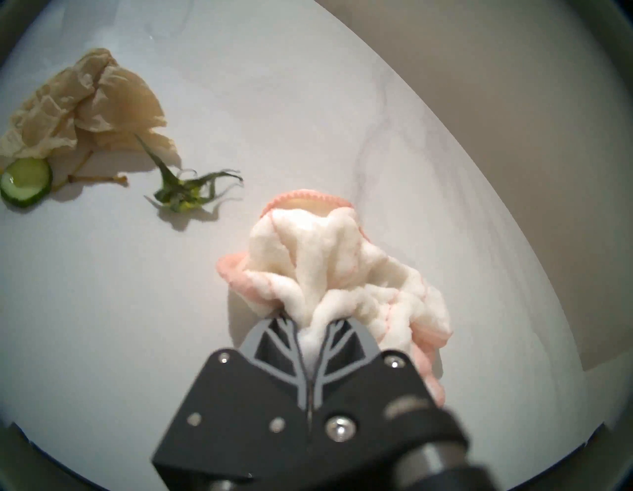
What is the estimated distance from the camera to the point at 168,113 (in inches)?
5.40

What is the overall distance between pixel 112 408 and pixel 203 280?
60 mm

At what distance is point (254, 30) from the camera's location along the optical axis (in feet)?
0.879

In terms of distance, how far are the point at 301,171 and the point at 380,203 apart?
81mm

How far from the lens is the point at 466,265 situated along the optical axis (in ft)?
0.830

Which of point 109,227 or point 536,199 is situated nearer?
point 109,227

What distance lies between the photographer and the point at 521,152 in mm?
597

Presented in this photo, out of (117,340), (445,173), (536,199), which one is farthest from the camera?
(536,199)

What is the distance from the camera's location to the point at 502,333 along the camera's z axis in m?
0.232

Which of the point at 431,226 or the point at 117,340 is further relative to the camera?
the point at 431,226

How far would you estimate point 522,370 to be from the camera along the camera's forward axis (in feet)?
0.738

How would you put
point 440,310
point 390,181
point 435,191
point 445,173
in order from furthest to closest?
1. point 445,173
2. point 435,191
3. point 390,181
4. point 440,310

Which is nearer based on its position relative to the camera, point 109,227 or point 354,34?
point 109,227

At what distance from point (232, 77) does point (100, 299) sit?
19.8 cm

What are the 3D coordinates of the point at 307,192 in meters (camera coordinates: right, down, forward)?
(-0.002, -0.024, 0.116)

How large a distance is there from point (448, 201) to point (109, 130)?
35.5 centimetres

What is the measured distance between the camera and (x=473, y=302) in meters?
0.224

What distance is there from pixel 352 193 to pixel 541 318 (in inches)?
16.56

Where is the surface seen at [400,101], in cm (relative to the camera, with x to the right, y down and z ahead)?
(17.0, -27.3, 43.7)

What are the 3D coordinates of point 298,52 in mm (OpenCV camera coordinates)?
(-19, -261, 300)

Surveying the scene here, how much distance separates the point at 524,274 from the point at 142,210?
0.538 metres

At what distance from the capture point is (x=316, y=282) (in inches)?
3.85

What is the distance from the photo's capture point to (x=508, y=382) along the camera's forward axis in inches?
7.79
